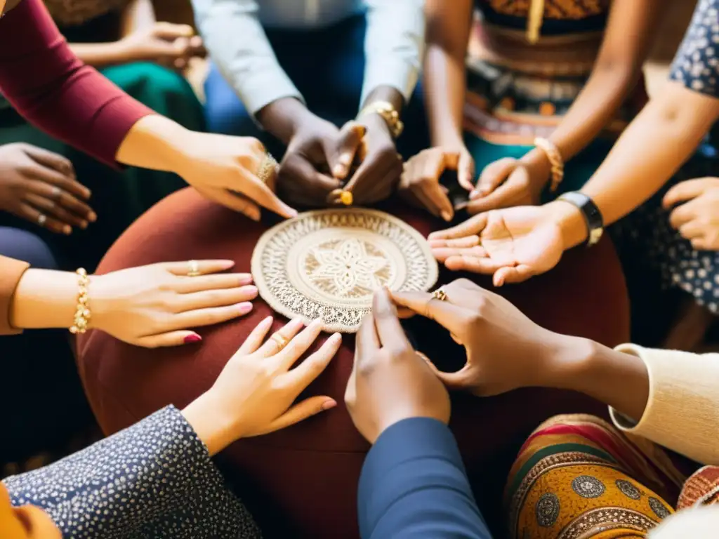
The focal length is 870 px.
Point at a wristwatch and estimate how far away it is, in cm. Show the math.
Location: (587, 214)
Edges: (572, 191), (600, 237)
Apparent span = sqrt((600 - 572)^2 + (237 - 191)^2) = 54 px
Actual span: about 5.7 cm
Depth = focal length * actual span / apparent span = 870 * 5.7 / 54 = 91.8 cm
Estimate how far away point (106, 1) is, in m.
1.26
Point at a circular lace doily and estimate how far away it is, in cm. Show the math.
Location: (339, 264)
Edges: (253, 275), (431, 253)
Apparent span = sqrt((431 - 253)^2 + (275 - 253)^2) = 179 px
Actual span: about 17.9 cm
Depth = focal length * actual span / apparent span = 870 * 17.9 / 179 = 87.0 cm
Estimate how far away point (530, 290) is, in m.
0.87
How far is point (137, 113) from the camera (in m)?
0.96
